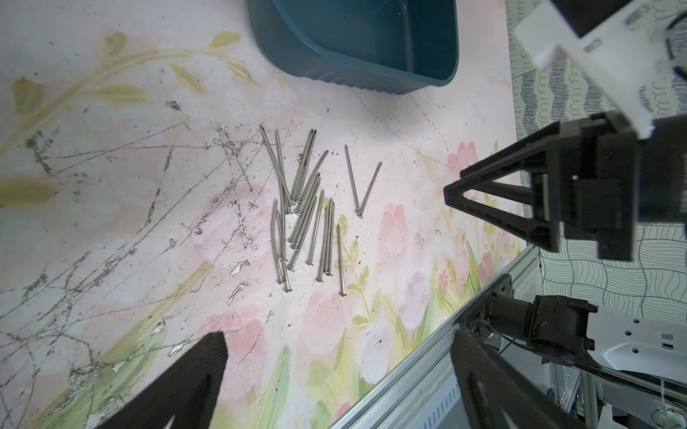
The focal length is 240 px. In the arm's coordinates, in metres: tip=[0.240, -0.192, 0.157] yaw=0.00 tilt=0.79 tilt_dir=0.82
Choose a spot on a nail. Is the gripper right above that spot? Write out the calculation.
Nail: pixel (361, 210)
Spot straight below the gripper: (246, 281)
Error right in the picture ≈ 0.128 m
Error up in the picture ≈ 0.063 m
Picture right, in the arm's axes = (cos(yaw), sin(yaw)) = (cos(0.00), sin(0.00)) = (1.000, 0.000)
Picture up, in the arm's axes = (-sin(yaw), cos(yaw)) = (0.000, 1.000)
Move = error right × picture right + error up × picture up = 0.128 × (1.000, 0.000) + 0.063 × (0.000, 1.000) = (0.128, 0.063) m
New position = tip + move = (0.240, -0.192) + (0.128, 0.063) = (0.368, -0.129) m
Distance to move = √(0.128² + 0.063²) = 0.143 m
Lined up (within 0.02 m)? 0.143 ≥ 0.02, so no
